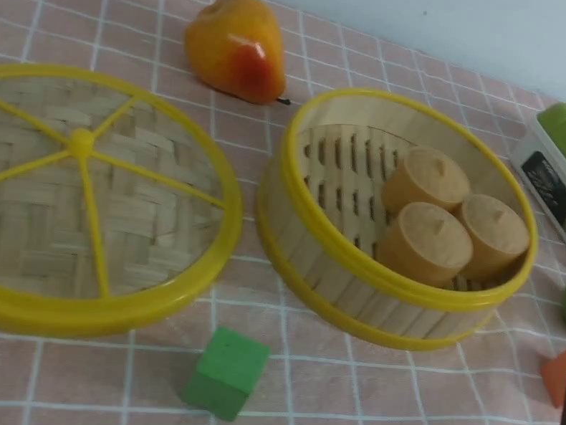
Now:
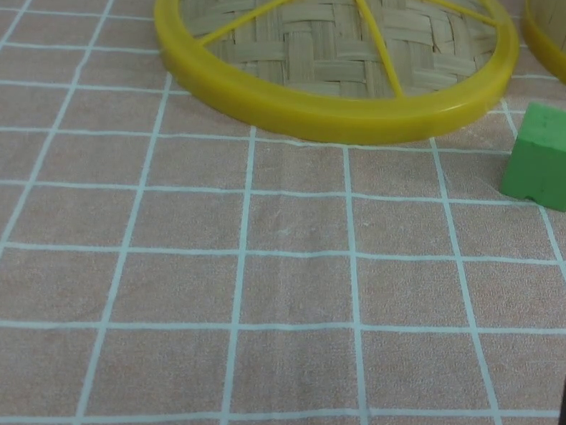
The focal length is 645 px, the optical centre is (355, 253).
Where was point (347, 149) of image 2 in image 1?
[42, 343]
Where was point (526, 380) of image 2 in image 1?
out of view
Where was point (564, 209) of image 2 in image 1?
[232, 419]
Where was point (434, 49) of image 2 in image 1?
[153, 241]
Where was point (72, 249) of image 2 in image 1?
out of view
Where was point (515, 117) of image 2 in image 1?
[219, 308]
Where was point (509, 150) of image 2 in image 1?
[201, 348]
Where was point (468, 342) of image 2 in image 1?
out of view
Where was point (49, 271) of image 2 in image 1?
out of view
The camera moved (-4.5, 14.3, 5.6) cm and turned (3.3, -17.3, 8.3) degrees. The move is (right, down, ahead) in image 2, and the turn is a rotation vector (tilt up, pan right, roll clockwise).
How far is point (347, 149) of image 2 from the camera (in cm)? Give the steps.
In image 1: (42, 343)
Lens distortion: small
Corrected for the turn = (42, 343) rotated by (-3.3, 17.3, -8.3) degrees = (272, 399)
Parallax in y = 399 - 149 = 250 px
Pixels from centre = 399 - 253 = 146 px
Depth = (focal length × move down - pixels from centre × move ahead) / parallax = (645 × 14.3 - 146 × 5.6) / 250 = (9223.5 - 817.6) / 250 = 8405.9 / 250 = 33.6 cm
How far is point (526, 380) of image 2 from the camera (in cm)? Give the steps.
In image 1: out of view, so can't triangulate
Depth by eye ≈ 24.8 cm
